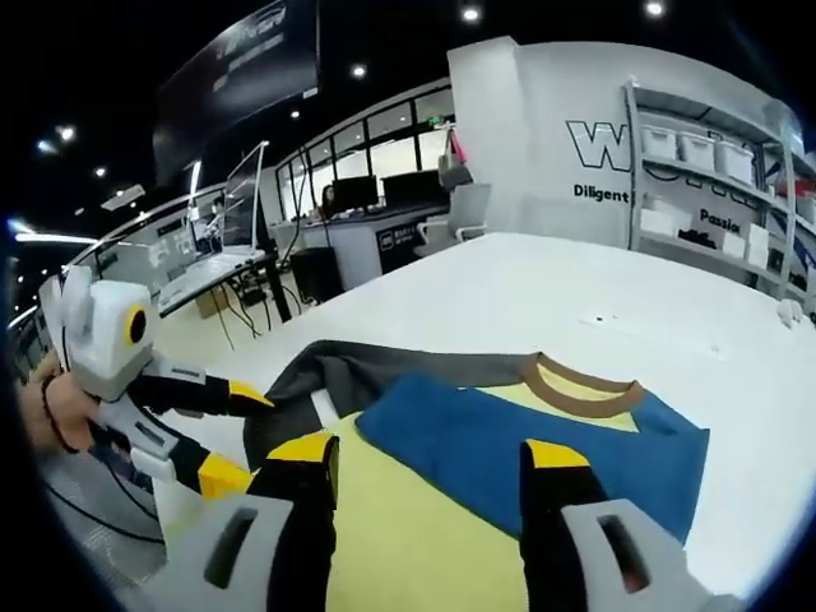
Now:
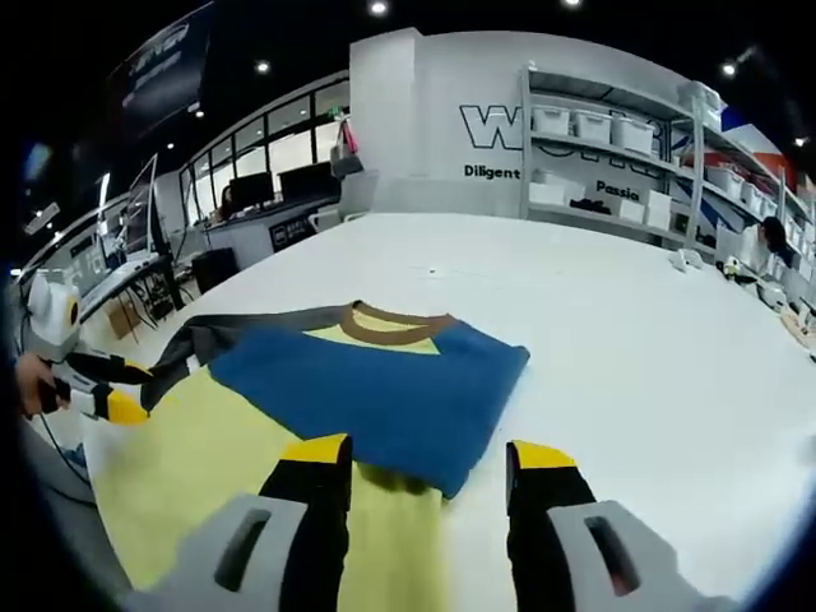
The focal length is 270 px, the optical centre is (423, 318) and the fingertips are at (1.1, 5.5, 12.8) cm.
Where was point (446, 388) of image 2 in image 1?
[653, 475]
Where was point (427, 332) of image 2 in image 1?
[625, 403]
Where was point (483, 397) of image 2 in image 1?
[683, 488]
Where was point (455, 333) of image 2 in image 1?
[648, 407]
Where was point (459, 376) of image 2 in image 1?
[660, 462]
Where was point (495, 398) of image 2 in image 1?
[692, 489]
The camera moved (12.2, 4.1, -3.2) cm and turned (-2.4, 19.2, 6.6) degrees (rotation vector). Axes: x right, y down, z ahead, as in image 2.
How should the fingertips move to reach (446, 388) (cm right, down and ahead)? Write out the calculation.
Match in image 1: (653, 475)
Lens distortion: too large to triangulate
Depth by eye ≈ 21.6 cm
Right of the camera = (x - centre x) * depth / focal length = (446 - 423) * 21.6 / 270 = 1.8 cm
Down from the camera = (y - centre y) * depth / focal length = (388 - 318) * 21.6 / 270 = 5.6 cm
From the fingertips = (right, down, depth) - fingertips = (1.8, 5.6, 21.6) - (1.1, 5.5, 12.8) = (0.7, 0.1, 8.8) cm
Is that point where the fingertips would close? no
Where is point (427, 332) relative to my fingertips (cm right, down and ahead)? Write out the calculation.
Match in image 1: (625, 403)
Lens distortion: too large to triangulate
Depth by eye ≈ 29.1 cm
Right of the camera = (x - centre x) * depth / focal length = (427 - 423) * 29.1 / 270 = 0.4 cm
Down from the camera = (y - centre y) * depth / focal length = (332 - 318) * 29.1 / 270 = 1.5 cm
From the fingertips = (right, down, depth) - fingertips = (0.4, 1.5, 29.1) - (1.1, 5.5, 12.8) = (-0.7, -4.0, 16.3) cm
Is that point where the fingertips would close? no
